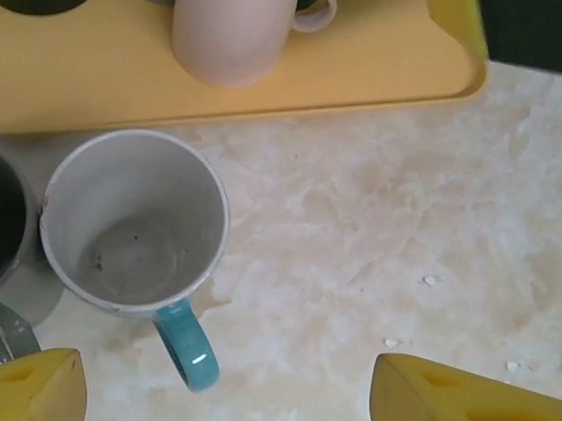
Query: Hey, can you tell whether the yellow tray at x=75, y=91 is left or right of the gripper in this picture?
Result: left
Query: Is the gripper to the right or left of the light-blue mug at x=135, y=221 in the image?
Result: right
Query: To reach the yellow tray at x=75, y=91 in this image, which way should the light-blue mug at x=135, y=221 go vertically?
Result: up
